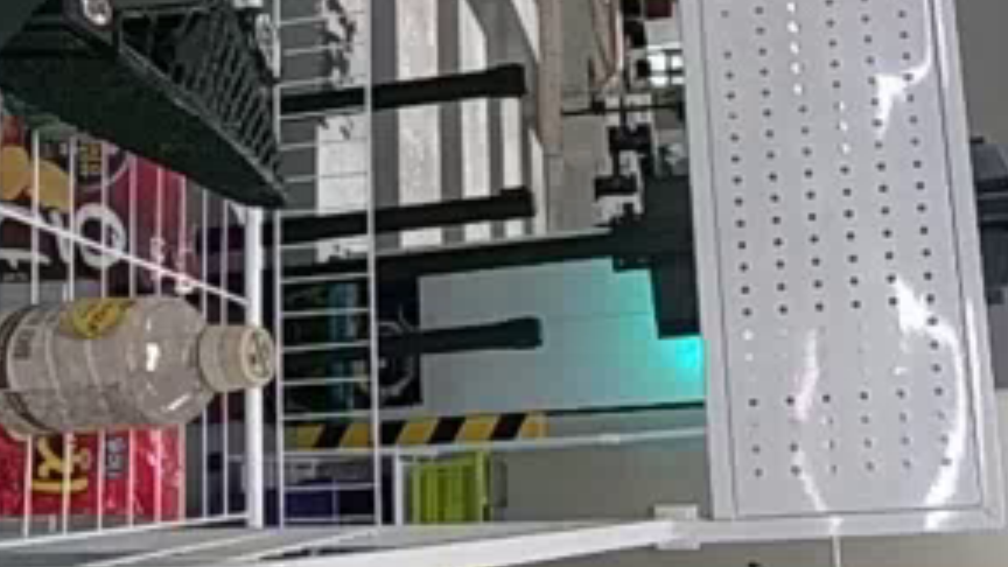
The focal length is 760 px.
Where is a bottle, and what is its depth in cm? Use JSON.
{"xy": [96, 365], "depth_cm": 33.4}
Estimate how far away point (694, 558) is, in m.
2.122
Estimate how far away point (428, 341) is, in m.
1.799
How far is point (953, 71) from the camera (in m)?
0.531
